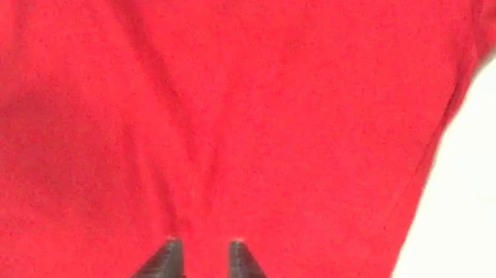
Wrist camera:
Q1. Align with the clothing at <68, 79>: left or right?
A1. left

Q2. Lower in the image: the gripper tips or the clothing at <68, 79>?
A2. the gripper tips

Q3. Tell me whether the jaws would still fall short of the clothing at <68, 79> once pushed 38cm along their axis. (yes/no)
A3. no

